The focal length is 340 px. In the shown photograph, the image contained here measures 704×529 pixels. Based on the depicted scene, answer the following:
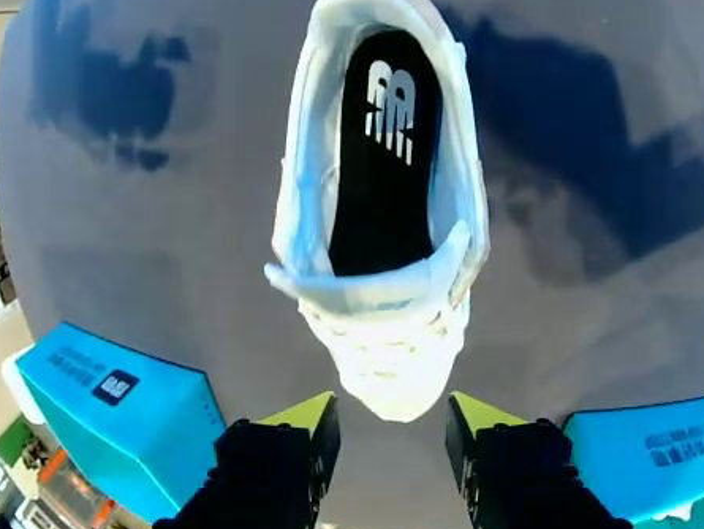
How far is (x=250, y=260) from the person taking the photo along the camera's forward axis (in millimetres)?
282

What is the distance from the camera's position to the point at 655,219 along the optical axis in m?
0.185

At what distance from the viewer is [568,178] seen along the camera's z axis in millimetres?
198

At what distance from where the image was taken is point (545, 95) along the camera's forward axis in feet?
0.597

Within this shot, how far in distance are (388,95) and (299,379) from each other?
0.266 meters

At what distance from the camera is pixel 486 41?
0.179m

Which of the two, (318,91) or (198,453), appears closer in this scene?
(318,91)

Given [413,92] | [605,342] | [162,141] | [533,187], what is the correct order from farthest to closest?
[162,141]
[605,342]
[533,187]
[413,92]

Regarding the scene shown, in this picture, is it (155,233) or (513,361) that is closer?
(513,361)

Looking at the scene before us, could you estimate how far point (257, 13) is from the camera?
0.204 meters

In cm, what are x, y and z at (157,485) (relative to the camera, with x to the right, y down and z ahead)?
(-21.0, 22.2, 24.6)

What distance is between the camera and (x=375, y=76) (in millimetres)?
170

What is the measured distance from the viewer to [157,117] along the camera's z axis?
255mm

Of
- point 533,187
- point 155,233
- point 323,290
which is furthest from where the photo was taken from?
point 155,233

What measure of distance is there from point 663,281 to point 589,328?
0.286ft

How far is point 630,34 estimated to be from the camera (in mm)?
139

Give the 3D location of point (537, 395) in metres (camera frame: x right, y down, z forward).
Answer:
(0.174, 0.126, 0.267)

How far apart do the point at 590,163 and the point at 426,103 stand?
135 millimetres

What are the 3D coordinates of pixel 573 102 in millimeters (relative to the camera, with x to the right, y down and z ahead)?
(152, -117, 177)

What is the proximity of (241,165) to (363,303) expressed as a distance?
0.580 feet

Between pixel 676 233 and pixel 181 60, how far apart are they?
0.459 meters

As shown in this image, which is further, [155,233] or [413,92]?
[155,233]

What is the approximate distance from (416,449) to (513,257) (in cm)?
23.6
